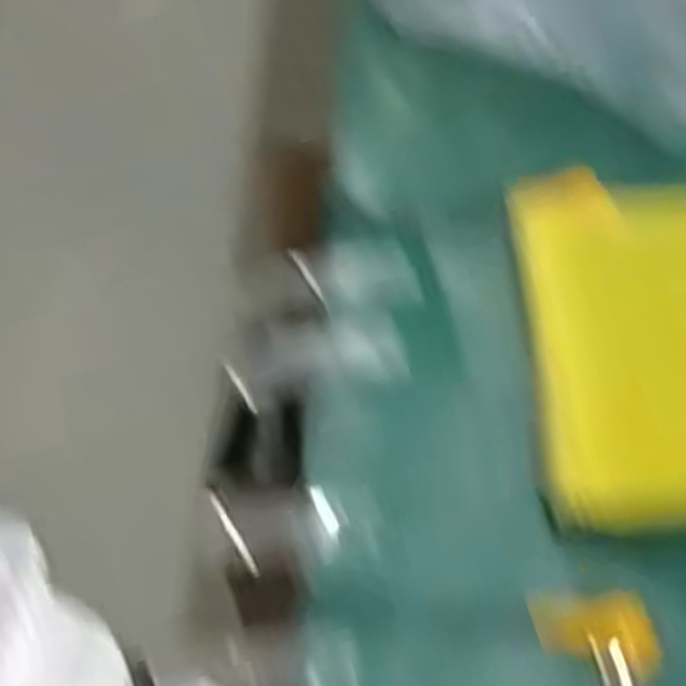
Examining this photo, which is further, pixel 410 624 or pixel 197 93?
pixel 197 93

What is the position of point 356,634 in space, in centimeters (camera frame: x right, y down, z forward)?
(0.5, 9.9, 40.7)

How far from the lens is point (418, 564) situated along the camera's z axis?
1.380 feet

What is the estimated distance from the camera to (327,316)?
46.8 cm

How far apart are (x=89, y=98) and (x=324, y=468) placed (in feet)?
5.640

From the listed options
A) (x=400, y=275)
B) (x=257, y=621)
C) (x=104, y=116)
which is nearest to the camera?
(x=257, y=621)

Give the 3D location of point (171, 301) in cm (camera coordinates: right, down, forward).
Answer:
(-29.8, -7.5, 208.0)

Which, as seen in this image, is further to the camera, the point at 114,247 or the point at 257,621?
the point at 114,247

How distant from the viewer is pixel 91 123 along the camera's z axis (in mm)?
2025

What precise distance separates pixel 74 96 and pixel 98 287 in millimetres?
335

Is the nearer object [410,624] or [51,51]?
[410,624]

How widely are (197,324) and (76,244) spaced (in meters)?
0.247

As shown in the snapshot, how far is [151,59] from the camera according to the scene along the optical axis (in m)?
2.041

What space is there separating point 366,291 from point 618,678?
0.175 m

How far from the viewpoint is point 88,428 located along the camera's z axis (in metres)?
2.082

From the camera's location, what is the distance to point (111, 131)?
2026 millimetres

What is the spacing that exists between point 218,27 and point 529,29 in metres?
1.637

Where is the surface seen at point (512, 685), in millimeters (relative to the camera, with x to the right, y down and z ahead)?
(61, 122, 423)

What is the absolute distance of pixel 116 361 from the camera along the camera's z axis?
2.074 meters

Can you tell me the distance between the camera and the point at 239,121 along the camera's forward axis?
2038 mm

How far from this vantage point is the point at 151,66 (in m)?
2.042

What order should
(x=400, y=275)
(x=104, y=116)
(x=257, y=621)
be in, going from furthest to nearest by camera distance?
(x=104, y=116), (x=400, y=275), (x=257, y=621)

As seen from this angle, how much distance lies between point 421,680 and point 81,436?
1.729m
